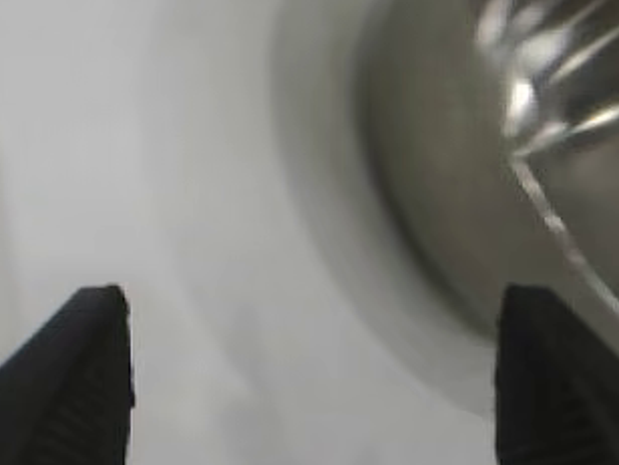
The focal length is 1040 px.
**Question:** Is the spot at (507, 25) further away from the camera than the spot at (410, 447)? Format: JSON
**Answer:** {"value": true}

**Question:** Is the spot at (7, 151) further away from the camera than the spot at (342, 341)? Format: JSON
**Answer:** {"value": false}

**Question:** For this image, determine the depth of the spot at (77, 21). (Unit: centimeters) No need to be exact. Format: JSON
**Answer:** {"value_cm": 35}

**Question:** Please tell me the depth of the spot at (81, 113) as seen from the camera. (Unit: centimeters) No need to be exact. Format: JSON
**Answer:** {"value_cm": 33}

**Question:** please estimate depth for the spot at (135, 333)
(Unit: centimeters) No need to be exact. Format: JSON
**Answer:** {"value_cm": 32}

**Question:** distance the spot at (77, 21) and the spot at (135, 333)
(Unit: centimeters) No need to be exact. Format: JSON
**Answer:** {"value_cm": 11}

